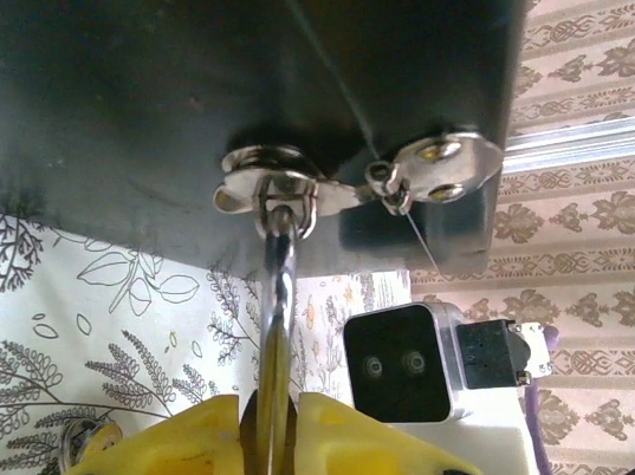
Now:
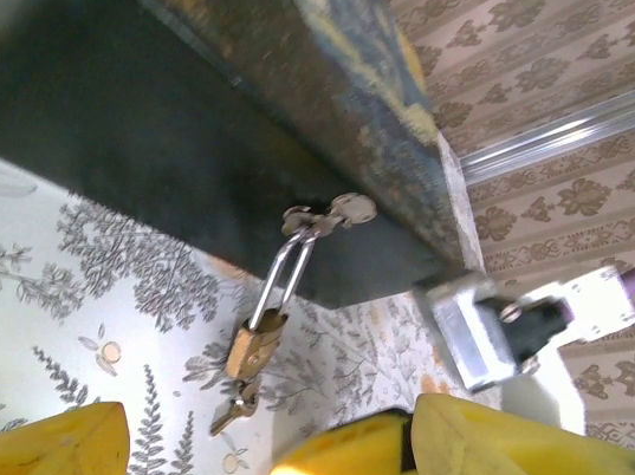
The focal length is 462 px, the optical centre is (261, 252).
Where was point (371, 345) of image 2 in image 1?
[303, 359]
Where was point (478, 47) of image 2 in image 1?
hidden
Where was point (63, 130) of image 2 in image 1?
out of view
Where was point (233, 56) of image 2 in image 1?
out of view
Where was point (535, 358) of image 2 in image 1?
moved
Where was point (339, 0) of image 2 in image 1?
out of view
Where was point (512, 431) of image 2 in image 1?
on the gripper
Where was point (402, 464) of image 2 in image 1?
out of view
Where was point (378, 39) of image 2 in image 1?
out of view
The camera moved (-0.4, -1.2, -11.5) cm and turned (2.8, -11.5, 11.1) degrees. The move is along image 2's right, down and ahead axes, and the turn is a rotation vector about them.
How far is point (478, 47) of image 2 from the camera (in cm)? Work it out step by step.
Match in image 1: hidden, so can't triangulate
Depth by eye ≈ 63.2 cm
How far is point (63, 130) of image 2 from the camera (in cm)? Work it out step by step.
Match in image 1: out of view, so can't triangulate
Depth by eye ≈ 14.4 cm
